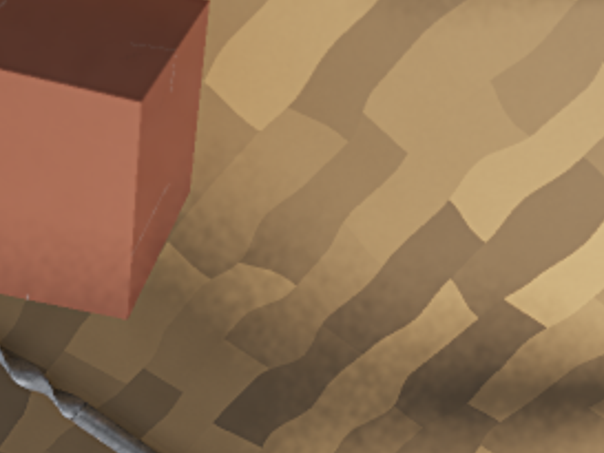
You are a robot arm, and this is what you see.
The distance of the block at <23, 127> from the spot at <45, 54> is about 0.3 inches.
Compared with the block at <23, 127>, the spot at <388, 193> is farther from the lens by 1.1 inches.
The distance between the lens and the spot at <315, 396> is 5.7 inches.
The 3D distance between the spot at <315, 396> and the spot at <282, 27> comes to 2.4 inches.
Subtracting the depth of the spot at <45, 54> from that of the spot at <284, 133> gives 1.0 inches.
The spot at <169, 23> appears at a camera distance of 4.1 inches.
